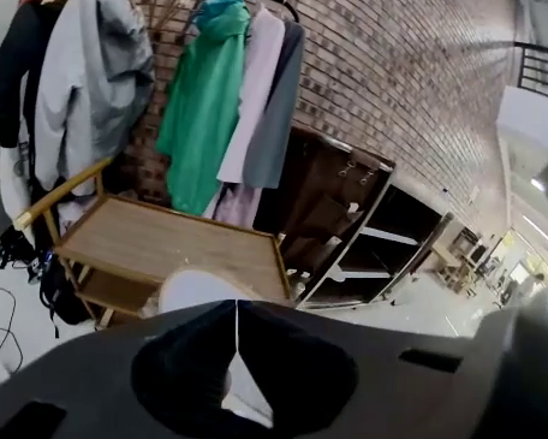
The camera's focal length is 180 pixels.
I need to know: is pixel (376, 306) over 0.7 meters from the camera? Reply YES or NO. YES
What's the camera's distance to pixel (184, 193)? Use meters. 0.55 meters
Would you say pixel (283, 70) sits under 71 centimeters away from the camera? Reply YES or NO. YES
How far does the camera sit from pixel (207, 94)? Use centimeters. 42 centimeters
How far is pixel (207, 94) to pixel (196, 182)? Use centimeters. 27 centimeters
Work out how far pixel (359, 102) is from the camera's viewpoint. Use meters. 0.98 meters
